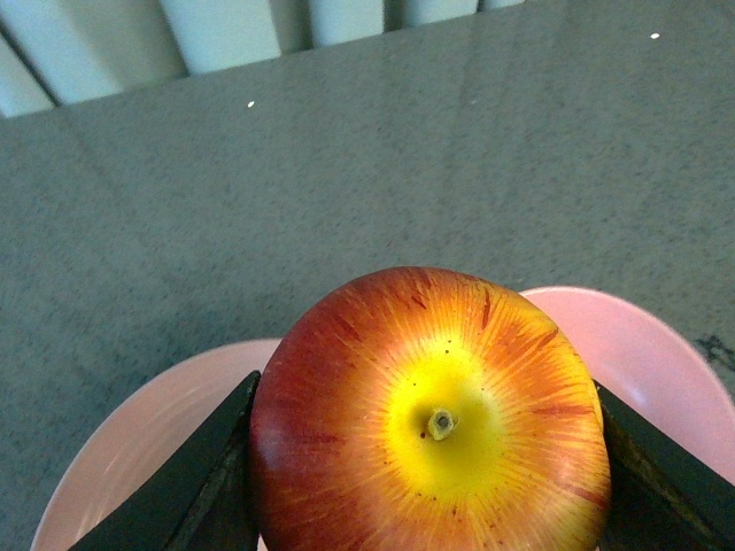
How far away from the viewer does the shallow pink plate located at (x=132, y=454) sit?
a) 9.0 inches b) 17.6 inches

a

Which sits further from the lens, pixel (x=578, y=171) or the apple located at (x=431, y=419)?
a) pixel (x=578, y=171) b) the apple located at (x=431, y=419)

a

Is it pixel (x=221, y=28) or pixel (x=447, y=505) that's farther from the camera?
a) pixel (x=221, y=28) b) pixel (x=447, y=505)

a

